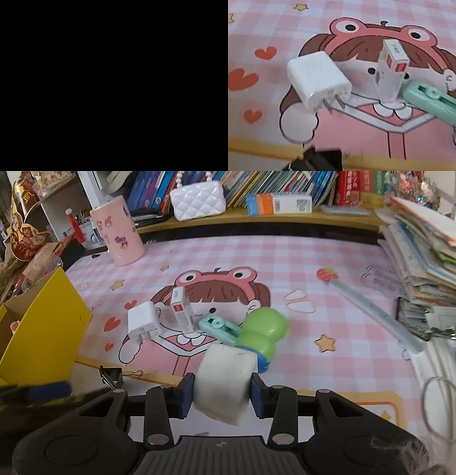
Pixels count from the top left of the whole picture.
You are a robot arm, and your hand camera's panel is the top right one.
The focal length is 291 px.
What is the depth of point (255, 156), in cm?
23.4
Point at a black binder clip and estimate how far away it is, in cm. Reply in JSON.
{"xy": [314, 170], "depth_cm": 19.6}
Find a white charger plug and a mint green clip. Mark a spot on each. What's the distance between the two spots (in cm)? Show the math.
White charger plug: at (319, 79), depth ≈ 26.1 cm
Mint green clip: at (435, 103), depth ≈ 26.6 cm
Gap in the image plane ≈ 11.3 cm
Depth gap = 26.6 - 26.1 = 0.5 cm
Total distance = √(gap in the image plane² + depth gap²) = √(11.3² + 0.5²) = 11.3 cm
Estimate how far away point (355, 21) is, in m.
0.37
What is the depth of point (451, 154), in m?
0.25
